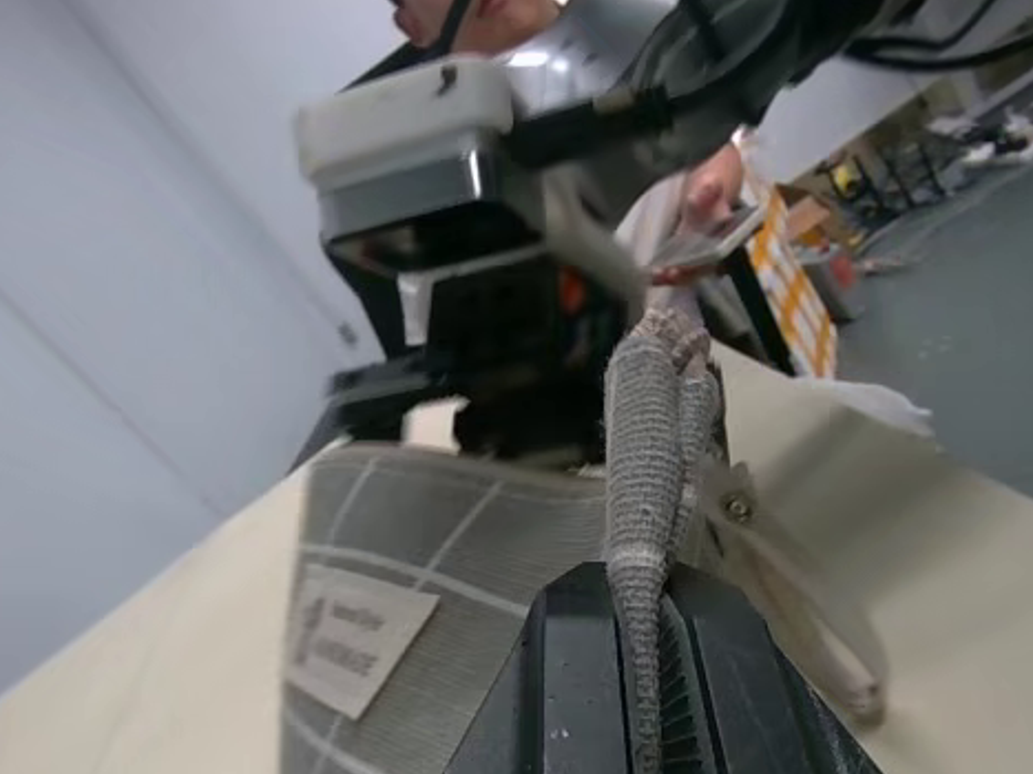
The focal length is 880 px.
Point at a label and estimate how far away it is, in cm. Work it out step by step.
Location: (357, 624)
Edge pixels: (316, 700), (375, 581)
Size in the image = √((375 − 316)² + (700 − 581)²) = 133 px
True size ≈ 2.8 cm
Depth = focal length × true size / size in the image = 880 × 2.8 / 133 = 18.5 cm
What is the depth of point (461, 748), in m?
0.07
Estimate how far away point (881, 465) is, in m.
0.25
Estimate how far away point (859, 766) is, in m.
0.07
